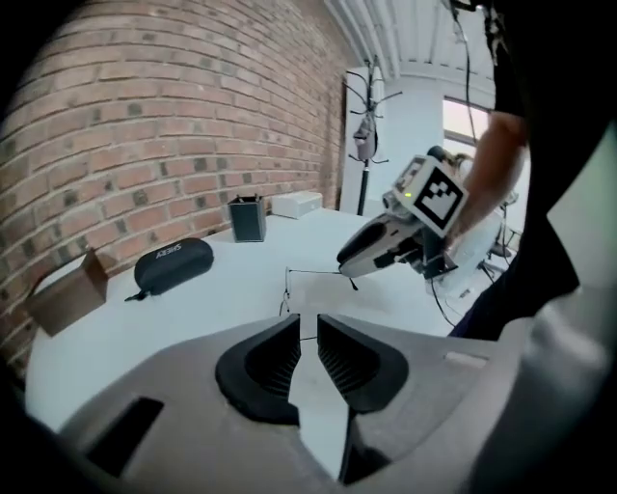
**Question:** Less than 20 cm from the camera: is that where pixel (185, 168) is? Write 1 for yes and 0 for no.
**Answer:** 0

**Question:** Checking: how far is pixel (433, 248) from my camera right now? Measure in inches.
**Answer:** 6

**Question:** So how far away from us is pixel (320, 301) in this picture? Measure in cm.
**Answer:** 24

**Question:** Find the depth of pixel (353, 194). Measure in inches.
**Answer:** 48

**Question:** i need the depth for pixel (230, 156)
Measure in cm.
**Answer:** 44

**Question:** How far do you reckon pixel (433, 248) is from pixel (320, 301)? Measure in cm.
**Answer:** 18

